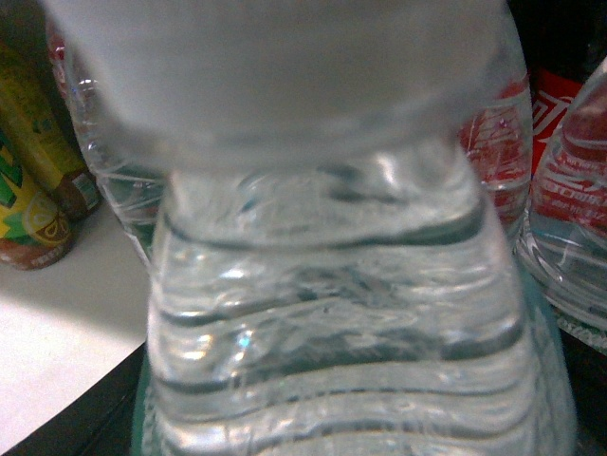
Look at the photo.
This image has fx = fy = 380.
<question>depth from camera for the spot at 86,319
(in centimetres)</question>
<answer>29.3</answer>
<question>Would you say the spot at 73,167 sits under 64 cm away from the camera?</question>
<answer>yes</answer>
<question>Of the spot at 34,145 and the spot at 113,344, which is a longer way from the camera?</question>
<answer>spot at 34,145</answer>
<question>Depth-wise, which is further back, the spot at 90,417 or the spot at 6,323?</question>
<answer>spot at 6,323</answer>
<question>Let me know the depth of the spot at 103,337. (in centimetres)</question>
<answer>27.9</answer>
